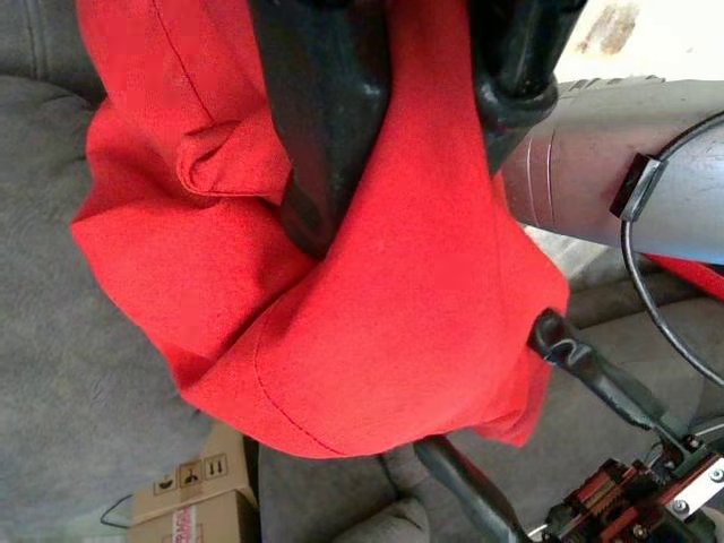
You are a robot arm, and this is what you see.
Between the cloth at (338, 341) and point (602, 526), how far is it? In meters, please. 0.192 meters
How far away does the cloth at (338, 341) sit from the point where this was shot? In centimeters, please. 6.9 centimeters
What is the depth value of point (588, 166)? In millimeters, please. 259 millimeters
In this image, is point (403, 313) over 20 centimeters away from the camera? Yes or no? no
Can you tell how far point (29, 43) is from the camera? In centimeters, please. 23.9 centimeters
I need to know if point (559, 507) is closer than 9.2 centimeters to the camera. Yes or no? no
